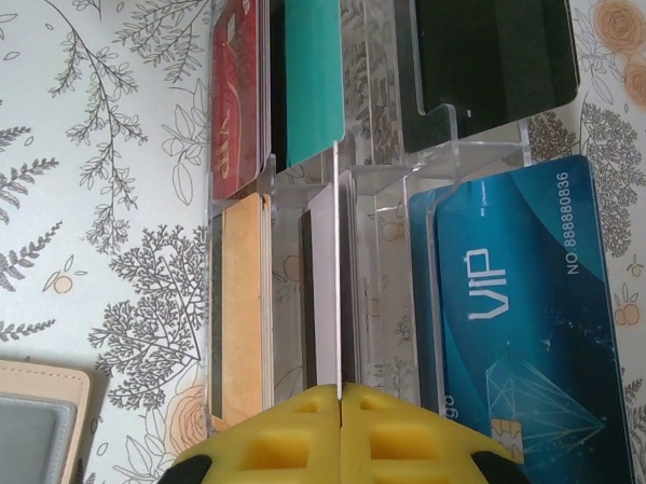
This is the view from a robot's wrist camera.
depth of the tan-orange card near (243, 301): 15.7 cm.
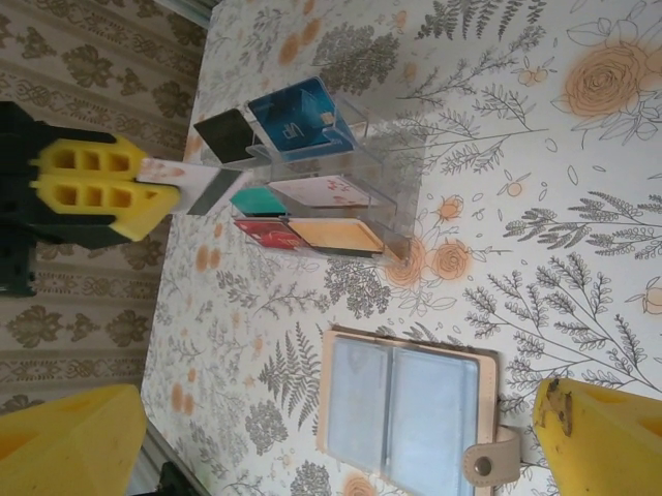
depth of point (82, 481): 7.3 cm.
